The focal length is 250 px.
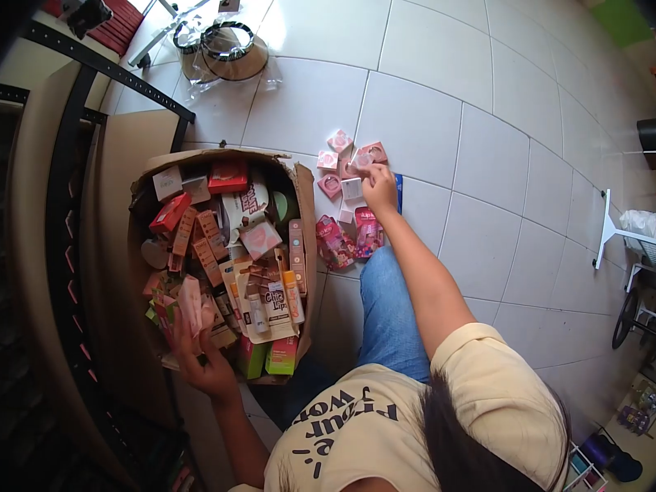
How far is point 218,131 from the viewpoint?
2.022 ft

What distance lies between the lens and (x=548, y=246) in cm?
66.6

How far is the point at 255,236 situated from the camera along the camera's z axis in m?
0.334

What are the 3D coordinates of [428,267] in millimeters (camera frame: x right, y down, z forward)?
(161, 34, 381)

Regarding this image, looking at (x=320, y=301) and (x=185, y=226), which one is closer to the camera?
(x=185, y=226)

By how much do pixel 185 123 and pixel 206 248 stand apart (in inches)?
18.88

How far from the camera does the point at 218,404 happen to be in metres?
0.302

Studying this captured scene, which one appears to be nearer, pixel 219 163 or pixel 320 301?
pixel 219 163

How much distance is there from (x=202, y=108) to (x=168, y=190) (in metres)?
0.440

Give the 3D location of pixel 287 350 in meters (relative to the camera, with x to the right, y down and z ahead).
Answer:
(-0.064, 0.159, 0.359)

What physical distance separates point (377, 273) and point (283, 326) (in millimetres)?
279

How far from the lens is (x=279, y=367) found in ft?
1.133

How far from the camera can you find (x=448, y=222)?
0.659 m

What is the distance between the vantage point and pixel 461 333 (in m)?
0.242

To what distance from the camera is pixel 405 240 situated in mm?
441

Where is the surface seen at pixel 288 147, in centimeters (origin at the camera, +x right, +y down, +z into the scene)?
(-10.4, -25.9, 62.4)

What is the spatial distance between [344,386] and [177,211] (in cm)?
33.6

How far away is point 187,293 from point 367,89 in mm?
655

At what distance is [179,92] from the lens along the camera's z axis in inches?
22.75

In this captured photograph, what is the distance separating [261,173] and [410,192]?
425 millimetres
